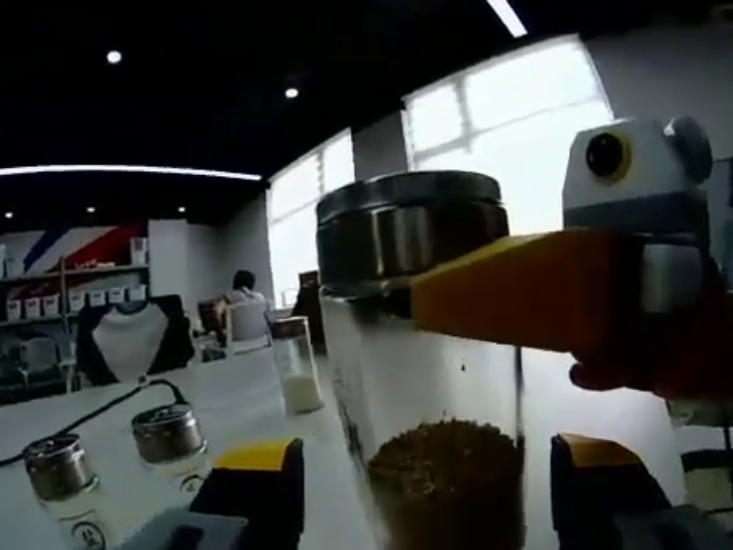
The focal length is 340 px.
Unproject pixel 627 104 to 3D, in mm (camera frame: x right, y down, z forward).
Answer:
(1687, -1218, 1583)

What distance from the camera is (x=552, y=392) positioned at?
1.019ft

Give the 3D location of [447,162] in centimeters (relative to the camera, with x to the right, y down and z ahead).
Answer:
(63.8, -93.3, 263.3)

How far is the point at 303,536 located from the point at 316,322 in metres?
1.00

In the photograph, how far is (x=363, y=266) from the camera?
0.250ft

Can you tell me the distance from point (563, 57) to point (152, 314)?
2.94 m

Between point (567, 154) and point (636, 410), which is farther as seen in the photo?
point (567, 154)

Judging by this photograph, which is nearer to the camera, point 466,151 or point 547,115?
point 547,115

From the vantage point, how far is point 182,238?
15.712ft

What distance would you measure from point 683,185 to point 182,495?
296mm

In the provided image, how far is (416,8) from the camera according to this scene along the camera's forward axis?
191.9 cm

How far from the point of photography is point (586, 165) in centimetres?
13.7

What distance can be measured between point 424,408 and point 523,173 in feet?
8.24

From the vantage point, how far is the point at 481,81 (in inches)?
93.20

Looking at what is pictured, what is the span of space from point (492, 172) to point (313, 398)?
93.97 inches

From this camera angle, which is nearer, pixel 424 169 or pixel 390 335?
pixel 390 335

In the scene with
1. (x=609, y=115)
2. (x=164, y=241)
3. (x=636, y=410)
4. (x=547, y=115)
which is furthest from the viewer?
(x=164, y=241)

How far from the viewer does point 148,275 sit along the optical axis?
13.906 feet

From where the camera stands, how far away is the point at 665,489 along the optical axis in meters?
0.10

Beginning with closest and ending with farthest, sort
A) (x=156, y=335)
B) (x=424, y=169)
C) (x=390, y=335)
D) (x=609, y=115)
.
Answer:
1. (x=390, y=335)
2. (x=156, y=335)
3. (x=609, y=115)
4. (x=424, y=169)

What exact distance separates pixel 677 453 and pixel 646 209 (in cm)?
16.3

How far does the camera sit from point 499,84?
2.26m

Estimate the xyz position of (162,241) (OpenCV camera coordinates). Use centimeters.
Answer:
(-316.3, -52.9, 452.9)
